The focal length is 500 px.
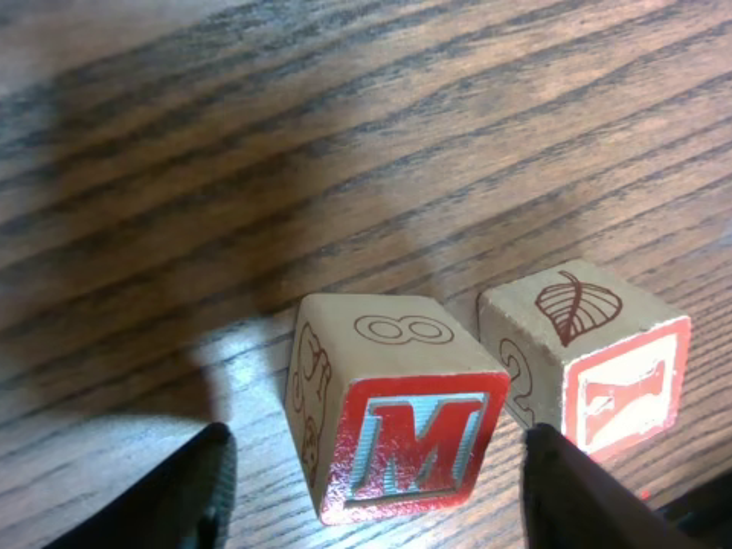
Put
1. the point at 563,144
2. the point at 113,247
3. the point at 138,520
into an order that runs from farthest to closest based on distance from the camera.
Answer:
the point at 563,144, the point at 113,247, the point at 138,520

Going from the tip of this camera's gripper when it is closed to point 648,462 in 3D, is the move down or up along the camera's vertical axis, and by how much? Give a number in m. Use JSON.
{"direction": "down", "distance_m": 0.029}

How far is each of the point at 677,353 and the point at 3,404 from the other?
4.93 inches

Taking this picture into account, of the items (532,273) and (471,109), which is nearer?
(471,109)

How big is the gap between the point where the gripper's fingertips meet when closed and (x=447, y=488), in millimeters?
17

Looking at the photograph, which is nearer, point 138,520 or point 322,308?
point 138,520

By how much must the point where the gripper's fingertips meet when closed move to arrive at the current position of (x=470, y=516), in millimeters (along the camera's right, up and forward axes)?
(30, -36, 47)

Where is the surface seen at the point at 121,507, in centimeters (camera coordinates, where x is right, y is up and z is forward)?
(-3.2, -3.0, 6.4)

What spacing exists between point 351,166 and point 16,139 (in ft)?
0.17

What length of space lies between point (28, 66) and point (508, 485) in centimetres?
14.6

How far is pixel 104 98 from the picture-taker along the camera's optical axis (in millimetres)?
73

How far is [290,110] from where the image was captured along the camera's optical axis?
0.08 m

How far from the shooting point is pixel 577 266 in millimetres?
114

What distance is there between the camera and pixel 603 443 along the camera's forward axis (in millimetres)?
97

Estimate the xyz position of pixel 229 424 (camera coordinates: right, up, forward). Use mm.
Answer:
(-28, -31, 103)

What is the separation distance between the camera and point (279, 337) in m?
0.10

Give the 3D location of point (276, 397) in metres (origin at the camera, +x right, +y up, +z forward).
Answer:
(-0.019, -0.026, 0.104)

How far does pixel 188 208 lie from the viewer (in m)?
0.08

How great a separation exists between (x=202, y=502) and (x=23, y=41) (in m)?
0.07

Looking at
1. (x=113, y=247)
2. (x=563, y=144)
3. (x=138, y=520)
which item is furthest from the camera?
(x=563, y=144)

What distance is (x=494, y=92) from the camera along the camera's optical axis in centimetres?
9.3

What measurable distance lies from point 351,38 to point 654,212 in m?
0.09

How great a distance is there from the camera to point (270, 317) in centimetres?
9.6

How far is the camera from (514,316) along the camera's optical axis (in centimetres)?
10.1

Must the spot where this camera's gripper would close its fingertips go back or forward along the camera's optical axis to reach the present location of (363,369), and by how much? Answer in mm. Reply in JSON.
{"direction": "back", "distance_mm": 20}

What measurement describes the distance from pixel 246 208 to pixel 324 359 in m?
0.03

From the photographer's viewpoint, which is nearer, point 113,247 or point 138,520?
point 138,520
